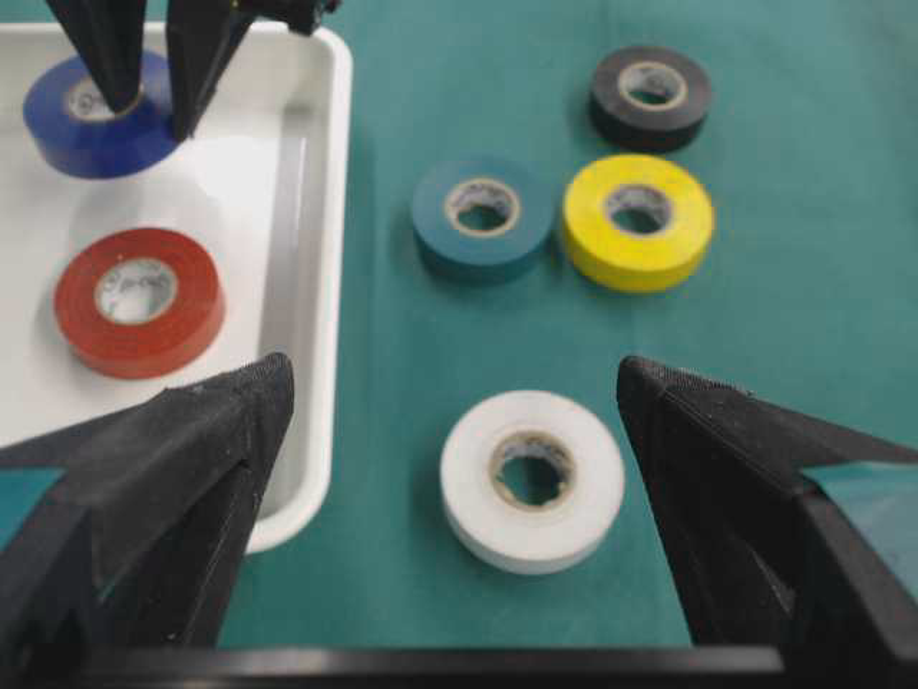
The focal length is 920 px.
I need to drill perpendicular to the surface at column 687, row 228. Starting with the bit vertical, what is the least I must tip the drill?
1 degree

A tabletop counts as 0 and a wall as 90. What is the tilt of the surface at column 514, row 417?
1 degree

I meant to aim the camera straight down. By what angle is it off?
32 degrees

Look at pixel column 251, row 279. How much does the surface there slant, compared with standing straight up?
89 degrees

